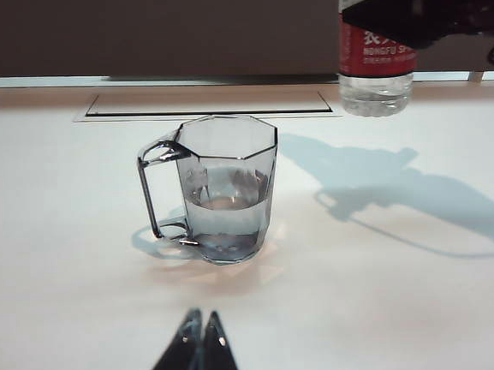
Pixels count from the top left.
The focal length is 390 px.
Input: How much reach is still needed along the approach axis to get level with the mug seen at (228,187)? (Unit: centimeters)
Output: Approx. 17.3cm.
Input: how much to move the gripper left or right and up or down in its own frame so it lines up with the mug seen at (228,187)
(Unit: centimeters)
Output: Left 0.3cm and down 6.6cm.
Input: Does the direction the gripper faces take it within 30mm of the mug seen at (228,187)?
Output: no
